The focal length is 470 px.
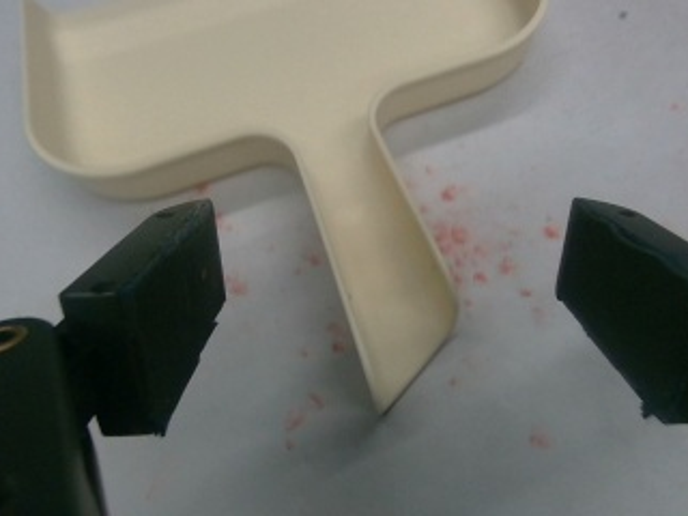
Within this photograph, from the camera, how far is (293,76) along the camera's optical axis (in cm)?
17.0

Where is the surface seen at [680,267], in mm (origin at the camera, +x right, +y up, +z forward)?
(52, -2, 69)

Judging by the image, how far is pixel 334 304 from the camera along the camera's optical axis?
0.133 meters

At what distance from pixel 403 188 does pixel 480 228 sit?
27mm

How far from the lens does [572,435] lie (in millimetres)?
112

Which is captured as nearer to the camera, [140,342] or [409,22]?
[140,342]

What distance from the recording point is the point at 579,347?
0.395 ft

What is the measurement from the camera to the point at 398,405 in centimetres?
12.0

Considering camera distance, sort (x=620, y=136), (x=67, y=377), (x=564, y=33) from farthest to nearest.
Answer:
1. (x=564, y=33)
2. (x=620, y=136)
3. (x=67, y=377)

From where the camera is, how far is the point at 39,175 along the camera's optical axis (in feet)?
0.541

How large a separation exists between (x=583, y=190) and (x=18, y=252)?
179 mm

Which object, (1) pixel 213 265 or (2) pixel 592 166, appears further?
(2) pixel 592 166

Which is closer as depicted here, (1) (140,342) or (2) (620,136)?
(1) (140,342)

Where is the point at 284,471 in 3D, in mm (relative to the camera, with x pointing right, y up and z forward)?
(-15, -54, 117)

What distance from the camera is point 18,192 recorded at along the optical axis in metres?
0.163

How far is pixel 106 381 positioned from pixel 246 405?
0.059m

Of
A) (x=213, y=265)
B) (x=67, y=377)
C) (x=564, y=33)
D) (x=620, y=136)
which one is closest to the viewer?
(x=67, y=377)

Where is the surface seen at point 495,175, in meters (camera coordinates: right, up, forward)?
(0.048, 0.026, 0.144)

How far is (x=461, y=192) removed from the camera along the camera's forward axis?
0.143 meters

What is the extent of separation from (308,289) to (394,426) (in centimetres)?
4.5

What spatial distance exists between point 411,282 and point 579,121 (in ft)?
0.262

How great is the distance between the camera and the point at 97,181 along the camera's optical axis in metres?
0.146

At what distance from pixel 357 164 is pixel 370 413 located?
0.078 m
